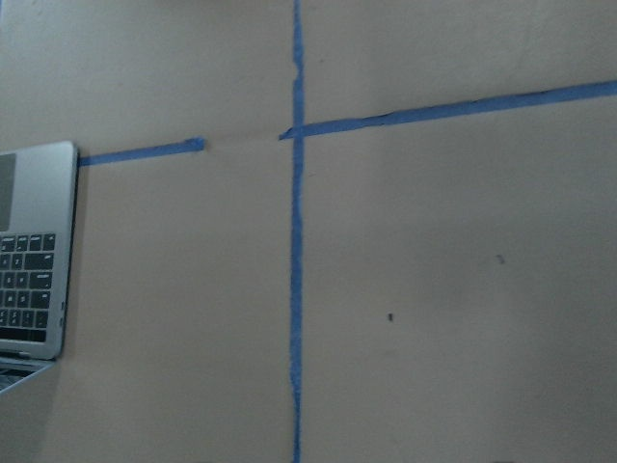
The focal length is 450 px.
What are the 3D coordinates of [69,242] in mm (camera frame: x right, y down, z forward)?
(-230, 12, 428)

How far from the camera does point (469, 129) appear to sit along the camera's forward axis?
31.0cm

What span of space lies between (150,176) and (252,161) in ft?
0.345

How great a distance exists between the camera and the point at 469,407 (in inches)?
11.20

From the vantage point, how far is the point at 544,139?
0.291m

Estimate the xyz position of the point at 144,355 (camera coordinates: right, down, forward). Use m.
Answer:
(-0.142, 0.108, 0.383)

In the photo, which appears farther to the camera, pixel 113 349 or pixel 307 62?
pixel 113 349

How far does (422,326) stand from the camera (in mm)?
302

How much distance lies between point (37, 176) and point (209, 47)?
0.223 metres

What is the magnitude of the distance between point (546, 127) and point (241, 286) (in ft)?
0.810

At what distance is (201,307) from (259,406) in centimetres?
9.2

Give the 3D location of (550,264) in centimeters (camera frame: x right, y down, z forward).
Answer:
(15.1, 2.2, 27.9)

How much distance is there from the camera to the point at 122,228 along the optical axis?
41.2 centimetres

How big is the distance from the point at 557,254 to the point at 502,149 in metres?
0.076

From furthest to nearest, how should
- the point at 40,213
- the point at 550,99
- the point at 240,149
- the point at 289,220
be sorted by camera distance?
the point at 40,213 → the point at 240,149 → the point at 289,220 → the point at 550,99

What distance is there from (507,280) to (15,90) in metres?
0.540

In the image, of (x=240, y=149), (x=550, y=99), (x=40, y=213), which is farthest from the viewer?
(x=40, y=213)

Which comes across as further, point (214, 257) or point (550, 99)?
point (214, 257)

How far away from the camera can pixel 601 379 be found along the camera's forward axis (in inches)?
10.26

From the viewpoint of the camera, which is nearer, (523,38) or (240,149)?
(523,38)

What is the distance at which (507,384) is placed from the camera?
278mm

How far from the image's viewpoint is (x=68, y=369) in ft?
1.348

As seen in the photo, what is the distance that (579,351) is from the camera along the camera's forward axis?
267 mm
